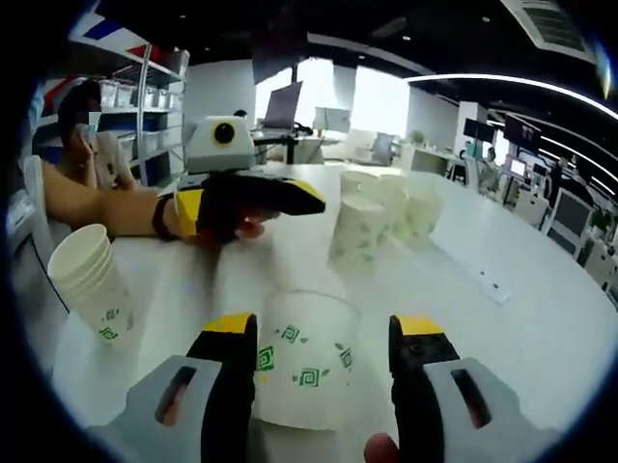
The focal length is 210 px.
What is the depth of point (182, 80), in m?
2.093
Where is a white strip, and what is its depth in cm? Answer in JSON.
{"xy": [462, 76], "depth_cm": 256.2}
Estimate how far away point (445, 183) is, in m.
0.810
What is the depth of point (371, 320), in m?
0.183
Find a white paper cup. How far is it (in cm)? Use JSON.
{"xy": [352, 178], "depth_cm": 32.0}
